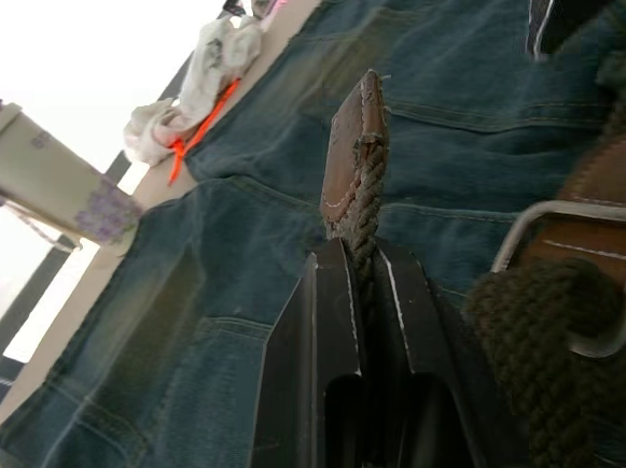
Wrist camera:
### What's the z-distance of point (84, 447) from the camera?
10.8 inches, roughly.

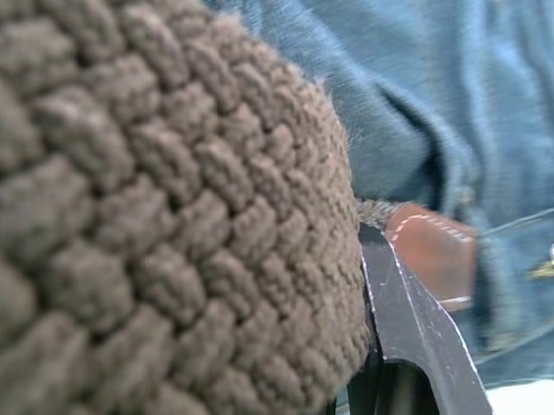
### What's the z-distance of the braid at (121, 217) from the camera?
1.7 inches, roughly.

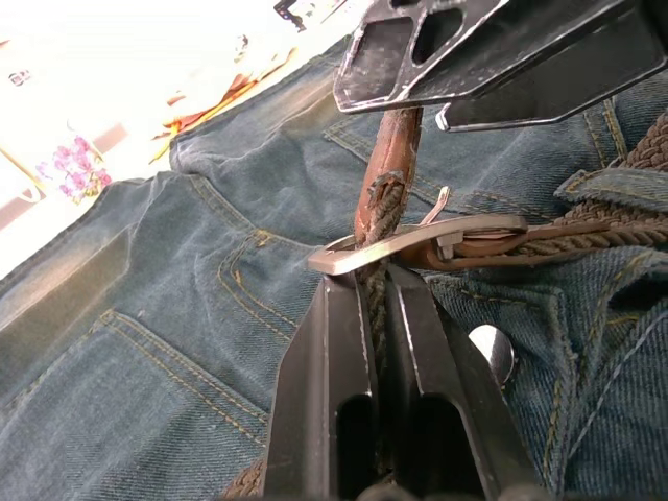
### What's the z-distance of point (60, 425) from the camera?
7.4 inches, roughly.

